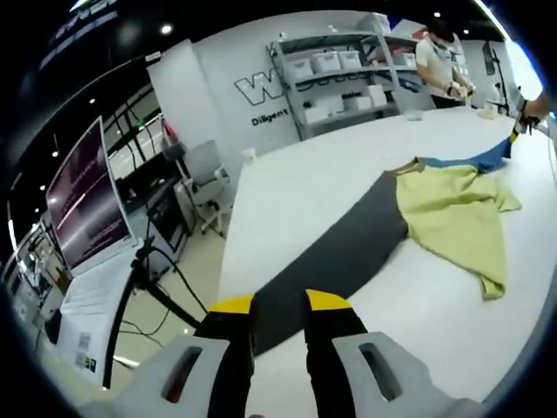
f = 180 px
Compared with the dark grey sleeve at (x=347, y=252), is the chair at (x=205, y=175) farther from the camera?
yes
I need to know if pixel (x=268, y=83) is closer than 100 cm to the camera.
no
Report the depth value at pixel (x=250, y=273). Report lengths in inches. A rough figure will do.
about 12 in
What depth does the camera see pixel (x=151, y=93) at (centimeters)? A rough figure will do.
about 219 cm
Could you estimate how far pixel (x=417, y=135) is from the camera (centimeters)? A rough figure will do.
about 58 cm
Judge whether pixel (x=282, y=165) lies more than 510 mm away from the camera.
yes
